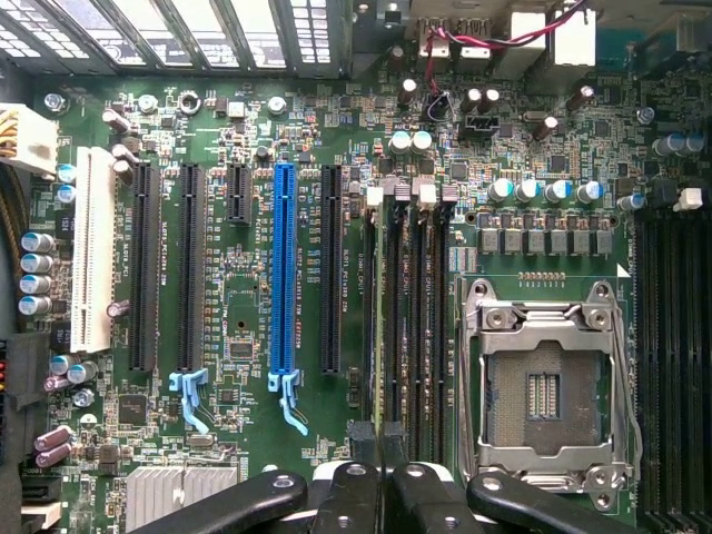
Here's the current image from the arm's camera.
<question>Is the point at (537,159) out past 9 cm from the camera?</question>
<answer>yep</answer>
<question>Estimate the distance from the camera to the point at (247,85).</question>
<answer>The camera sees the point at (247,85) at a depth of 20.0 cm.</answer>
<question>Give me the depth of the point at (516,102).</question>
<answer>The camera sees the point at (516,102) at a depth of 20.2 cm.</answer>
<question>Would the point at (134,289) be more than 40 cm from the camera in this shot?</question>
<answer>nope</answer>
<question>Is the gap between the camera and the point at (392,139) smaller than 30 cm?</question>
<answer>yep</answer>
<question>Estimate the distance from the camera to the point at (629,484).</question>
<answer>The point at (629,484) lies at roughly 19.6 cm from the camera.</answer>
<question>In this picture, how far from the camera is the point at (580,146)?</question>
<answer>The camera is separated from the point at (580,146) by 20.3 cm.</answer>
